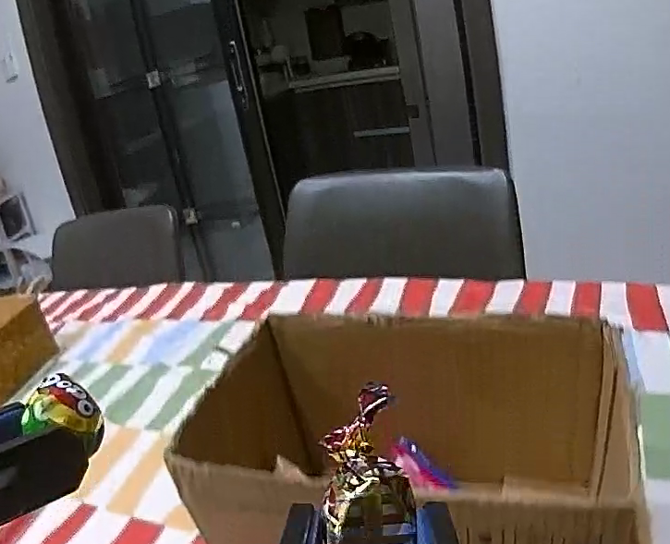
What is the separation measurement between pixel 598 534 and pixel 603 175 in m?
1.28

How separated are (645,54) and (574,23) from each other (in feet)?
0.59

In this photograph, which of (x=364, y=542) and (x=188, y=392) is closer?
(x=364, y=542)

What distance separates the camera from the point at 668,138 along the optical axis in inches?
46.69

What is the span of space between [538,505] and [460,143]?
1.47 metres

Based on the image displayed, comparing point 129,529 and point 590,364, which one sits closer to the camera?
point 590,364

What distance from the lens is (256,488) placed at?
255mm

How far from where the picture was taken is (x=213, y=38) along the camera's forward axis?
166.0cm

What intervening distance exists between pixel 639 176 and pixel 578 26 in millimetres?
398

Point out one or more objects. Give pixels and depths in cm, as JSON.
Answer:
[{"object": "foil-wrapped candy", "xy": [369, 516], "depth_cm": 11.0}]

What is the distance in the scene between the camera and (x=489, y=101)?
1333 mm

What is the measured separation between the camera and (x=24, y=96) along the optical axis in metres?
1.88

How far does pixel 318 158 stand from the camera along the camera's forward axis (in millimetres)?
3744

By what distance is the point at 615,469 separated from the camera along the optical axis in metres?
0.25

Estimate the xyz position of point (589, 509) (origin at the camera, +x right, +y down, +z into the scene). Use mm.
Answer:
(101, 91, 195)

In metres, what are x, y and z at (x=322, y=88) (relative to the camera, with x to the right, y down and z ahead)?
(-0.091, -1.183, 3.531)

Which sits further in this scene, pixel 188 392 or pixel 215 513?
pixel 188 392

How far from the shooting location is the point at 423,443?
1.304ft
